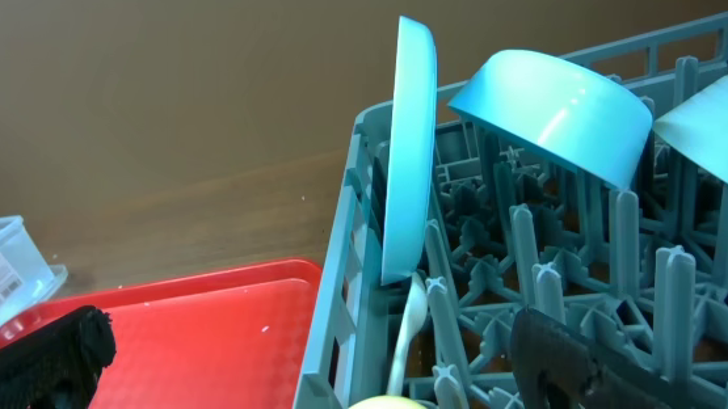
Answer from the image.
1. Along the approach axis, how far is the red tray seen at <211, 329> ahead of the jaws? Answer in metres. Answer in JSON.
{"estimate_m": 0.217}
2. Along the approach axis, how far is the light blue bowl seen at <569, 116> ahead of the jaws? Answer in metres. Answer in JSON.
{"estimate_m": 0.140}
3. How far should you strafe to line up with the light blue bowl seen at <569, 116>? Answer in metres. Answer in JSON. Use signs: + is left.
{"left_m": -0.134}
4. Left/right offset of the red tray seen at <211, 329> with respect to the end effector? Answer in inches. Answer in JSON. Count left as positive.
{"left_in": 3.5}
